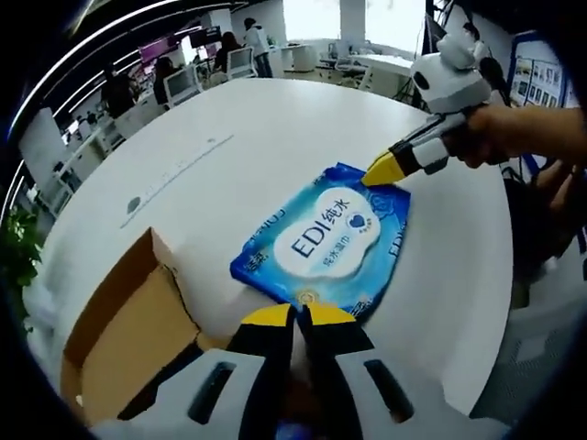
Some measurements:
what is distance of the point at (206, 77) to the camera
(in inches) I'd say 96.1 inches.
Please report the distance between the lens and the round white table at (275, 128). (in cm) Estimated at 36.1 centimetres.
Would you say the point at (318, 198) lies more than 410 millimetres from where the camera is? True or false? False.
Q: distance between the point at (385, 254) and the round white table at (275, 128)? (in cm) I get 31.9 centimetres.
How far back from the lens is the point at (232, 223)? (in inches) About 8.9 inches.
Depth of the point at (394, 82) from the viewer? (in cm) Somewhere near 176.8 centimetres.
